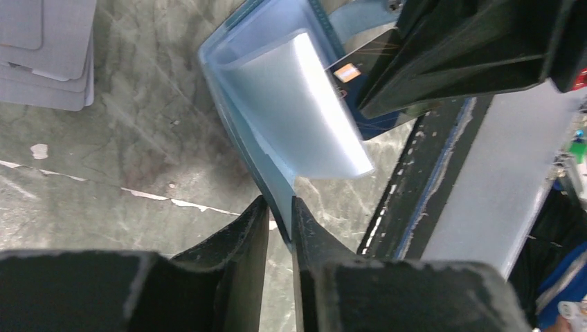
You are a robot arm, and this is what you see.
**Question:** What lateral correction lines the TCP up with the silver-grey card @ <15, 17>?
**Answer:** Left: 9.3 cm.

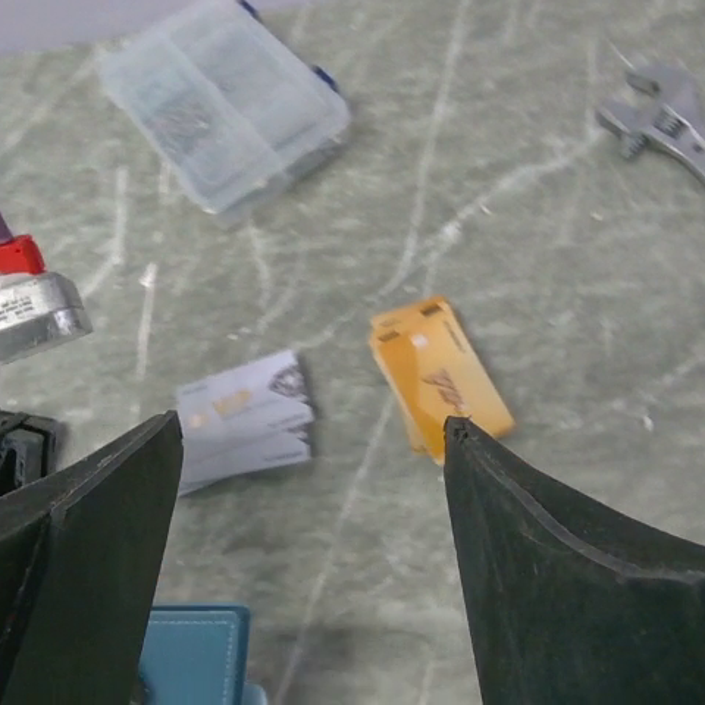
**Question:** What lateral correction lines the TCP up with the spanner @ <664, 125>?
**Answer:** Right: 24.5 cm.

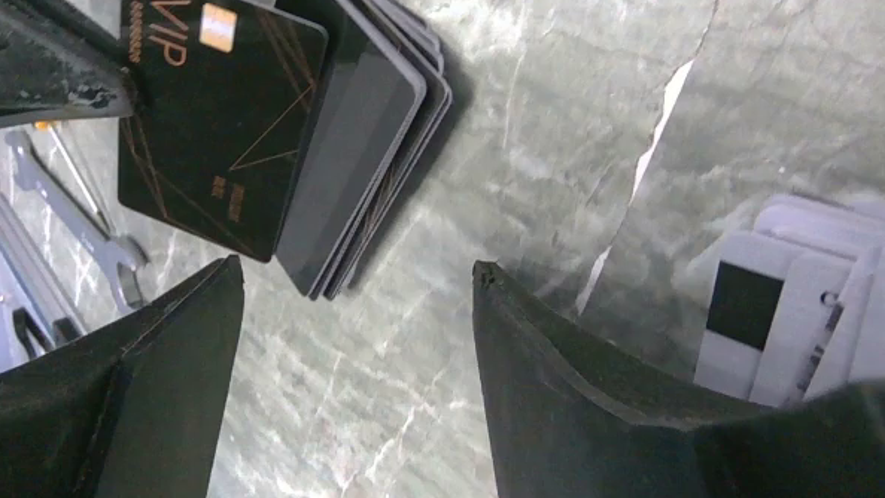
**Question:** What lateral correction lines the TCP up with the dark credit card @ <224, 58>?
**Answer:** Left: 3.4 cm.

